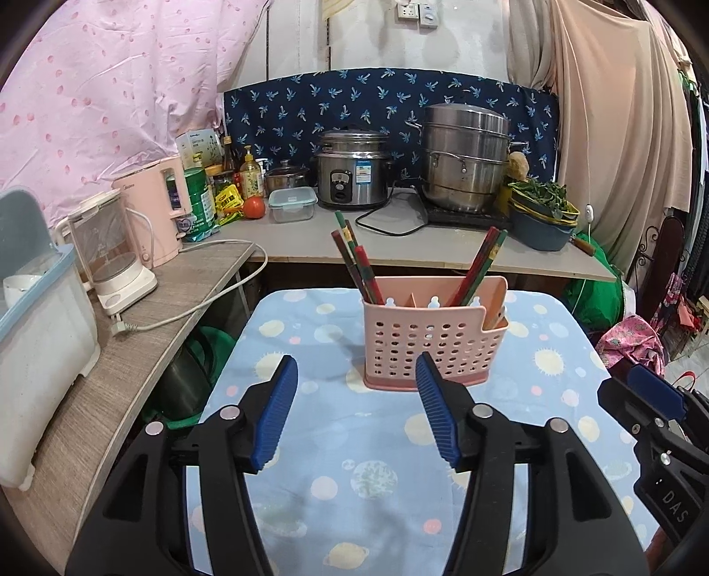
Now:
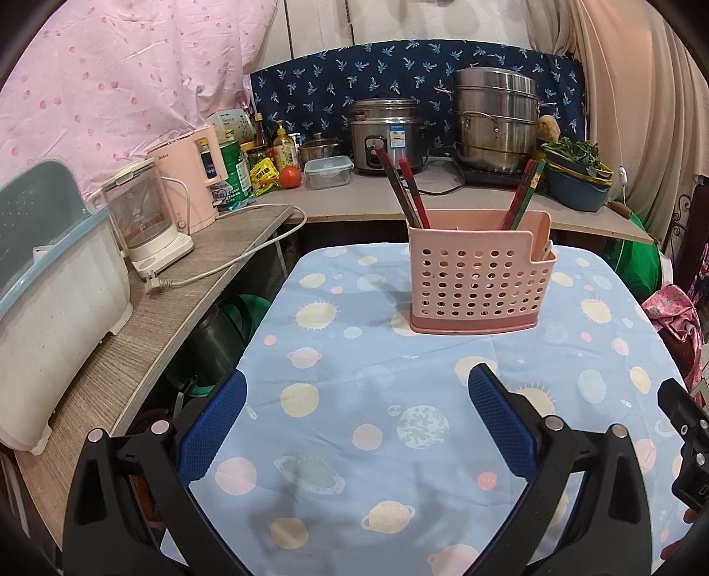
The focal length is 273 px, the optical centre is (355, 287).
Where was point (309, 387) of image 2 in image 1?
hidden
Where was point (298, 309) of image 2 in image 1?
[258, 359]
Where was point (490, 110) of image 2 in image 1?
[459, 150]
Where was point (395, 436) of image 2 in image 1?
[349, 488]
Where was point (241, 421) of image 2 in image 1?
hidden
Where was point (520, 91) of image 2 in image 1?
[491, 131]
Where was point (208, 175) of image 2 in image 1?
[173, 206]
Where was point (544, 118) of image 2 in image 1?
[514, 155]
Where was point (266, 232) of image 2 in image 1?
[228, 274]
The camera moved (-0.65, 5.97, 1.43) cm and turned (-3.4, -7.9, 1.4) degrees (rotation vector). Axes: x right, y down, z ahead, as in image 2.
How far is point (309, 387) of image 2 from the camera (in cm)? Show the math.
In image 1: hidden, so can't triangulate
Depth ≈ 29.8 cm
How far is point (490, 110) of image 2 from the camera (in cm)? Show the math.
In image 1: (459, 150)
Lens distortion: too large to triangulate
Depth ≈ 56.4 cm
